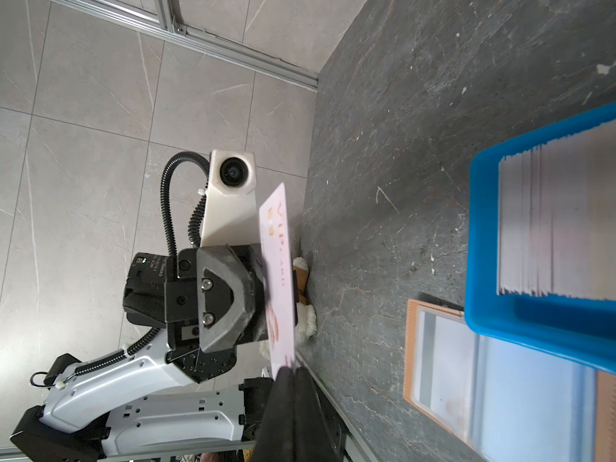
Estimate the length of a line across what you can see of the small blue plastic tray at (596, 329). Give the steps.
True size ≈ 13.1 cm
Opposite edges: (569, 358), (578, 115)
Size in pixels = √((578 - 569)² + (358 - 115)²) = 243 px
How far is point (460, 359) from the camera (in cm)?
23.6
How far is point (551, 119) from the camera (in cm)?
20.0
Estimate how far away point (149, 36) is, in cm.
67.9
